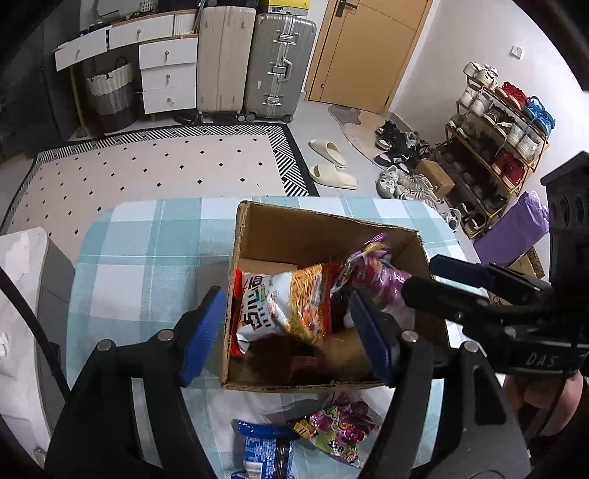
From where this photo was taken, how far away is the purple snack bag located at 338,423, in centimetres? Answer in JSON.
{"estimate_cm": 19.2}

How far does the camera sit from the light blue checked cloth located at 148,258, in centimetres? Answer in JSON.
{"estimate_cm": 28.5}

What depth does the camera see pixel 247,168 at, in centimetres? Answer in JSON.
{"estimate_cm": 125.1}

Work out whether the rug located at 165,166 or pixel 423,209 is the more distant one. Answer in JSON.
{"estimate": "rug located at 165,166"}

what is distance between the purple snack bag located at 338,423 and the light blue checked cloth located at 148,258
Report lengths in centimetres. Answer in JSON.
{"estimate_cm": 34.1}

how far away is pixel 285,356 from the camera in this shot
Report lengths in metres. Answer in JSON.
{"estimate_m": 0.239}

